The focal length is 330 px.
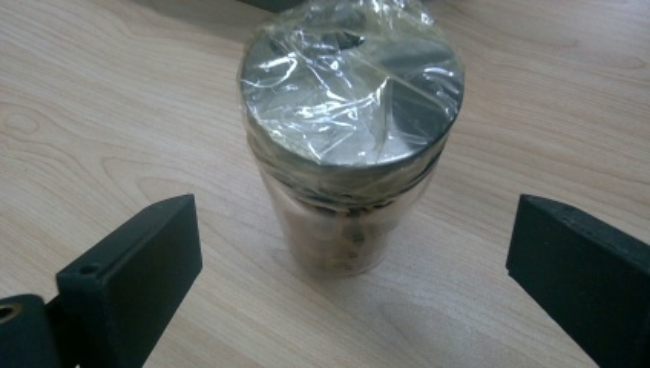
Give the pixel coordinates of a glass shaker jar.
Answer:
[348, 144]

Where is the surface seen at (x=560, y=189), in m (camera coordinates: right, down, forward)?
(0.116, 0.003, 0.163)

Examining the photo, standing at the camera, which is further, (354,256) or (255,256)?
(255,256)

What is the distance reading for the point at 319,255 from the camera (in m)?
0.119

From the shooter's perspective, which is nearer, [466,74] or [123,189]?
[123,189]

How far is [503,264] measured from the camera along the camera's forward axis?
14.7cm

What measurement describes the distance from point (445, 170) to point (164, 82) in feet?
0.553

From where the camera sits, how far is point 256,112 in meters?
0.068

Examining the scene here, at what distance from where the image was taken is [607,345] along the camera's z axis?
65 mm

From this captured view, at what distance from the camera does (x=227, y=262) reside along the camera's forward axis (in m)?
0.150

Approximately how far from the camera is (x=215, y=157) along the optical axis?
6.86 inches

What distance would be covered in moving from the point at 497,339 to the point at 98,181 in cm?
19.9

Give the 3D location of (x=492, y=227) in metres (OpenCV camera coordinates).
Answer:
(0.078, 0.020, 0.155)

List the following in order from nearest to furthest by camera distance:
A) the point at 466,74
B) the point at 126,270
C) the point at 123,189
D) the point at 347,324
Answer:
the point at 126,270, the point at 347,324, the point at 123,189, the point at 466,74

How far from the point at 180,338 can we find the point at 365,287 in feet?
0.261

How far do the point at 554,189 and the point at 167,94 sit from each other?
0.214 m

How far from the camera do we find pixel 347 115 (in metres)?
0.068

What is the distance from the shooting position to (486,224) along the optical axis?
15.5 centimetres
